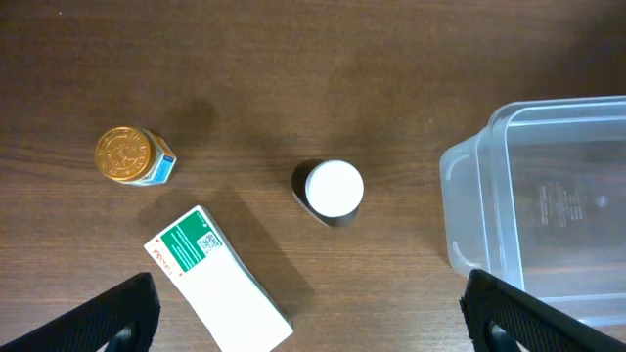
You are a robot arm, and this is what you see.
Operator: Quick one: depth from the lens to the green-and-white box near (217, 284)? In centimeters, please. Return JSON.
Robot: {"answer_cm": 23.6}
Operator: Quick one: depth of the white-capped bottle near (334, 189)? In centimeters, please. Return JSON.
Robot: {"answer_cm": 16.4}
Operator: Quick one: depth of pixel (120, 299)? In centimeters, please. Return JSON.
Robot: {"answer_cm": 7.7}
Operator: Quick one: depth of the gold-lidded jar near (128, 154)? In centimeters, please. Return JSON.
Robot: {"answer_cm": 22.0}
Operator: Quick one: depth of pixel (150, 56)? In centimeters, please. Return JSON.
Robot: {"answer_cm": 28.3}
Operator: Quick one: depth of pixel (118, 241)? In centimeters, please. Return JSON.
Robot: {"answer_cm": 26.3}
